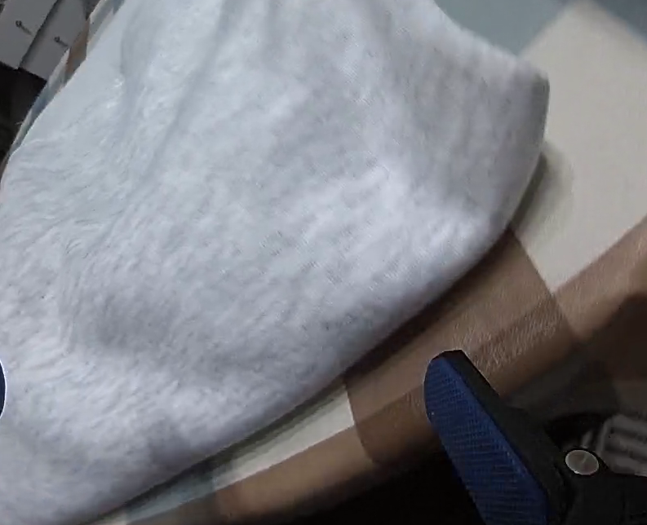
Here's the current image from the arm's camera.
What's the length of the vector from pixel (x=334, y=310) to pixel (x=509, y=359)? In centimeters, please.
~4.6 cm.
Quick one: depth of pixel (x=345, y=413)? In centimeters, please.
~13.7 cm.
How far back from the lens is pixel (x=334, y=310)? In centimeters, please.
~12.7 cm.
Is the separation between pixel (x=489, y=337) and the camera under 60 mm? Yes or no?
No.
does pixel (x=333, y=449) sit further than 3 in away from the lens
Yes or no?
Yes.
